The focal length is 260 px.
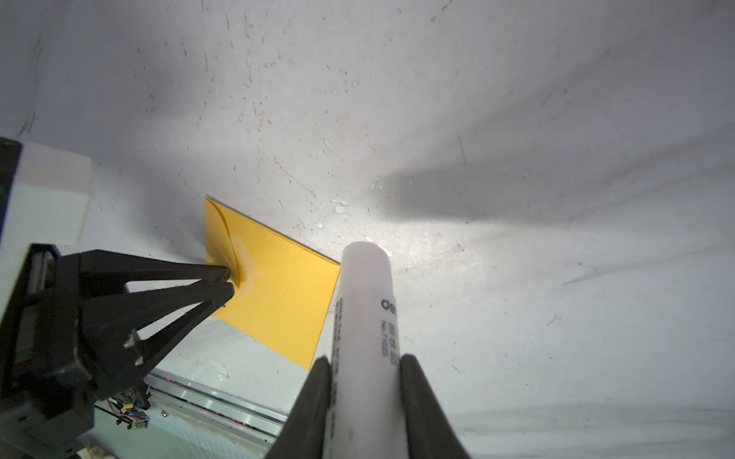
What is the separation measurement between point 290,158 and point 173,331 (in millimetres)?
141

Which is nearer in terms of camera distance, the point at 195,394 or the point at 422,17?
the point at 422,17

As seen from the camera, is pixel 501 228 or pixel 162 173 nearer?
pixel 501 228

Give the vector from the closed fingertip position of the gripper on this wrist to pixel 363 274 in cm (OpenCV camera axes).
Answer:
(0.0, -3.2, 0.6)

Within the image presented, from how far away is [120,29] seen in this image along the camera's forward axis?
0.160 m

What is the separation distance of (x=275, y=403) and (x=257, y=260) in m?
0.159

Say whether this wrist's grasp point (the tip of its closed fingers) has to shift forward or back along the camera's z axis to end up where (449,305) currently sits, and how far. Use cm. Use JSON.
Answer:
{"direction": "forward", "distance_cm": 6.1}

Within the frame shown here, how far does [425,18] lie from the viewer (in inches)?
4.33

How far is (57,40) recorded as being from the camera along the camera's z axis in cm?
18.0

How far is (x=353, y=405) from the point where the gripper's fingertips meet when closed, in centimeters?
2.5

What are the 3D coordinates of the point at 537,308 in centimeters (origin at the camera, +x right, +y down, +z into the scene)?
(9.5, 4.3, 14.0)

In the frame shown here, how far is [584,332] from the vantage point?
13.6 cm

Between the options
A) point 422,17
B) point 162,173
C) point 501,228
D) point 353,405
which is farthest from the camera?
point 162,173

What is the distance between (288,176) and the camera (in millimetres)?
160

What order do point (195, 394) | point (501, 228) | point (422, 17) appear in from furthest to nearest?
point (195, 394) → point (501, 228) → point (422, 17)

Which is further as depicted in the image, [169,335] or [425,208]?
[169,335]

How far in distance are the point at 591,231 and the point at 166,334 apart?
259 mm

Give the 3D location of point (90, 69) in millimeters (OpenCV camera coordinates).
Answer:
(-191, -101, 180)

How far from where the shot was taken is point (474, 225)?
0.135m

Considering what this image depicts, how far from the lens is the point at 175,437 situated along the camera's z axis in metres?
0.385

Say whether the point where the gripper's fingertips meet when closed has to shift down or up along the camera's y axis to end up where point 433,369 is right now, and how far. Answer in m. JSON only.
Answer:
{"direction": "down", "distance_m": 0.043}

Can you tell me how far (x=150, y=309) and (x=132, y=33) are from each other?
15.8 cm

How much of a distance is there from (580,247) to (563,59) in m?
0.078

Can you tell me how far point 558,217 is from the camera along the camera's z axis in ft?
0.397

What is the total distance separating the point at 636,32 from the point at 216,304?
0.259 m

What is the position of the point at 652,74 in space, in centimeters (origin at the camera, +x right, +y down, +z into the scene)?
(10.7, -5.1, 9.5)

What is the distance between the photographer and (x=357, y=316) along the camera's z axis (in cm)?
8.9
